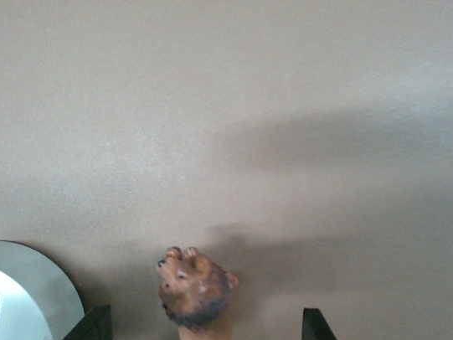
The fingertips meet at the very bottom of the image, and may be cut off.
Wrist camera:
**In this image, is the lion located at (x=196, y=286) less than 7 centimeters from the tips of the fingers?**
yes

